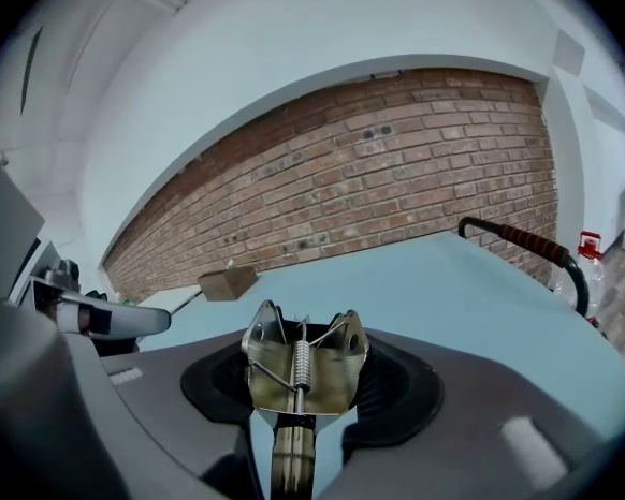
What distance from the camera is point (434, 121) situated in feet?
1.40

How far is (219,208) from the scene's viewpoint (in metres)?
0.73

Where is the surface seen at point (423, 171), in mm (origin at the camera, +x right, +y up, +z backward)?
(416, 295, -502)

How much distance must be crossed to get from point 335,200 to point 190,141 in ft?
2.17

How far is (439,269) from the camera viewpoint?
35.1 centimetres

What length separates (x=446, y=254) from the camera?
399 mm

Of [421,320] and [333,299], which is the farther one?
[333,299]

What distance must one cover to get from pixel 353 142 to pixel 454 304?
1.930 feet

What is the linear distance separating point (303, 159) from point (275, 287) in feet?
1.64

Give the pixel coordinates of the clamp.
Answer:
(302, 369)

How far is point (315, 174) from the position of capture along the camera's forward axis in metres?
0.59

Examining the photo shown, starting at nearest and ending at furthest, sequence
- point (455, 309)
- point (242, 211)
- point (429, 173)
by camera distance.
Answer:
point (455, 309)
point (429, 173)
point (242, 211)

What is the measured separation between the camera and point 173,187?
747mm

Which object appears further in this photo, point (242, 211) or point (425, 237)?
point (242, 211)

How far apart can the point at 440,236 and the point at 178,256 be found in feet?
4.77

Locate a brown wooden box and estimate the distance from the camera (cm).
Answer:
(229, 282), 53.2 cm

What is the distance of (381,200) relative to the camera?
1.875 ft

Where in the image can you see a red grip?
(528, 241)

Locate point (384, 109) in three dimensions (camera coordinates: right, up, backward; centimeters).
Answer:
(27.0, 51.8, -45.7)

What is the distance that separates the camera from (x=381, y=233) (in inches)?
24.05
